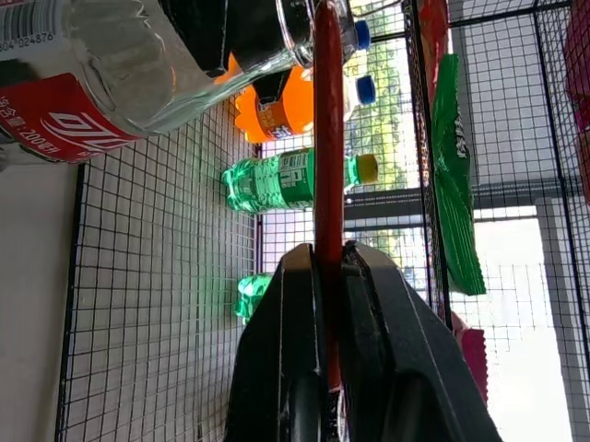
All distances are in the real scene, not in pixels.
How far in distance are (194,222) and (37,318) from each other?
0.16 meters

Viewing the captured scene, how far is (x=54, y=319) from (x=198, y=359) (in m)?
0.15

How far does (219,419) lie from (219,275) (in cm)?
13.9

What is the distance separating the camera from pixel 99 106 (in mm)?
110

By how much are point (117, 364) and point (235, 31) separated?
0.698 feet

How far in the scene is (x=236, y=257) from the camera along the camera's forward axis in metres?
0.41

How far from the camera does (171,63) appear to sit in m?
0.10

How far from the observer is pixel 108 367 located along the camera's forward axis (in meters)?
0.22

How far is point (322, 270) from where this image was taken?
0.270ft

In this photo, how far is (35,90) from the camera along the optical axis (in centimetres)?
10.8

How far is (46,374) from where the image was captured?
185 millimetres

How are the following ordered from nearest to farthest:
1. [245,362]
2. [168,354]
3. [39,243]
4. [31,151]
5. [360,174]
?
[245,362] < [31,151] < [39,243] < [168,354] < [360,174]

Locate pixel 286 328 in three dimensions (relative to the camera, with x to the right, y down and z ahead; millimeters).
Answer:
(-1, 19, 64)

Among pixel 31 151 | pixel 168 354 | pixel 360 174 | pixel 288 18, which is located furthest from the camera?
pixel 360 174

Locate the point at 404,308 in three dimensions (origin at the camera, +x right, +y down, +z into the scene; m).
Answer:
(0.020, 0.016, 0.066)

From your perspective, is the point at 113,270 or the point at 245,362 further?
the point at 113,270

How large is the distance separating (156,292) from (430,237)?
0.649ft

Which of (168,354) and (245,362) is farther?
(168,354)

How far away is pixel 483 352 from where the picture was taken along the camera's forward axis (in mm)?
187

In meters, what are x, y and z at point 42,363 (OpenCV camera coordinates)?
(-0.128, 0.073, 0.184)

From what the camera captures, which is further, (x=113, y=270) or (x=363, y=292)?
(x=113, y=270)

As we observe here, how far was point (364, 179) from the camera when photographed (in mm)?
353

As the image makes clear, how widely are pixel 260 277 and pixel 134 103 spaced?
0.30 meters
